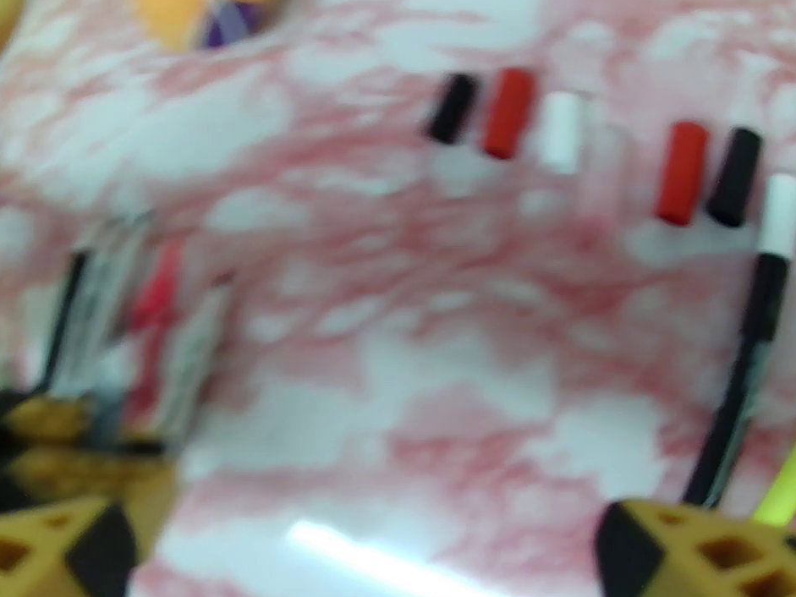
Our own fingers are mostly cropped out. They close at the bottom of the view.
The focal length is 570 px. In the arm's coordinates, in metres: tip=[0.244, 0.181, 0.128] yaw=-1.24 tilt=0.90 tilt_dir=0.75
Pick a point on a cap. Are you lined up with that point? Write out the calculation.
Cap: at (726, 205)
Going straight down, the gripper lands at: (525, 490)
Error right in the picture ≈ 0.088 m
Error up in the picture ≈ 0.092 m
Picture right, in the arm's axes = (cos(yaw), sin(yaw)) = (cos(-1.24), sin(-1.24)) = (0.325, -0.946)
Picture up, in the arm's axes = (-sin(yaw), cos(yaw)) = (0.946, 0.325)
Move = error right × picture right + error up × picture up = 0.088 × (0.325, -0.946) + 0.092 × (0.946, 0.325) = (0.116, -0.053) m
New position = tip + move = (0.244, 0.181) + (0.116, -0.053) = (0.360, 0.128) m
Distance to move = √(0.116² + (-0.053)²) = 0.128 m
Lined up (within 0.02 m)? 0.128 ≥ 0.02, so no
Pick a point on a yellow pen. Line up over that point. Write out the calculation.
Yellow pen: at (771, 506)
Going straight down, the gripper lands at: (525, 490)
Error right in the picture ≈ 0.095 m
Error up in the picture ≈ -0.017 m
Picture right, in the arm's axes = (cos(yaw), sin(yaw)) = (cos(-1.24), sin(-1.24)) = (0.325, -0.946)
Picture up, in the arm's axes = (-sin(yaw), cos(yaw)) = (0.946, 0.325)
Move = error right × picture right + error up × picture up = 0.095 × (0.325, -0.946) + (-0.017) × (0.946, 0.325) = (0.015, -0.095) m
New position = tip + move = (0.244, 0.181) + (0.015, -0.095) = (0.259, 0.086) m
Distance to move = √(0.015² + (-0.095)²) = 0.096 m
Lined up before the move (within 0.02 m)? 0.096 ≥ 0.02, so no
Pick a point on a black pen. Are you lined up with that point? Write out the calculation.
Black pen: at (782, 202)
Going straight down, the gripper lands at: (525, 490)
Error right in the picture ≈ 0.112 m
Error up in the picture ≈ 0.089 m
Picture right, in the arm's axes = (cos(yaw), sin(yaw)) = (cos(-1.24), sin(-1.24)) = (0.325, -0.946)
Picture up, in the arm's axes = (-sin(yaw), cos(yaw)) = (0.946, 0.325)
Move = error right × picture right + error up × picture up = 0.112 × (0.325, -0.946) + 0.089 × (0.946, 0.325) = (0.121, -0.077) m
New position = tip + move = (0.244, 0.181) + (0.121, -0.077) = (0.365, 0.104) m
Distance to move = √(0.121² + (-0.077)²) = 0.143 m
Lined up (within 0.02 m)? 0.143 ≥ 0.02, so no
